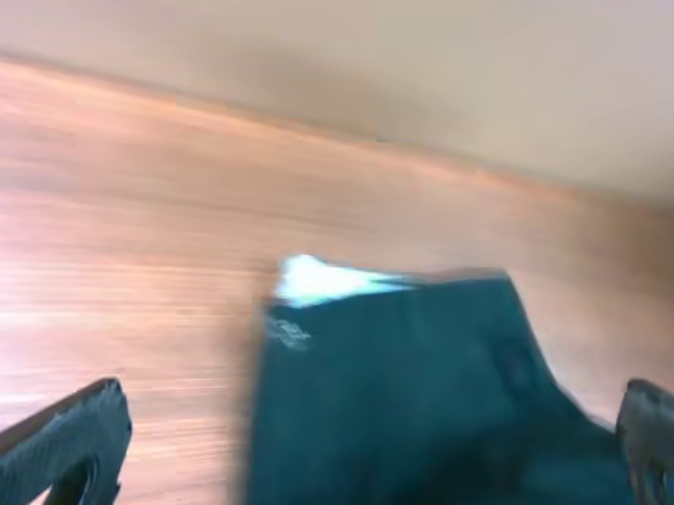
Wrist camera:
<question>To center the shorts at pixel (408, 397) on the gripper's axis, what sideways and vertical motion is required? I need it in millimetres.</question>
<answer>23 to the right, 208 down</answer>
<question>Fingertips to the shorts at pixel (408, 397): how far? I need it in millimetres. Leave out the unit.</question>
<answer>297</answer>
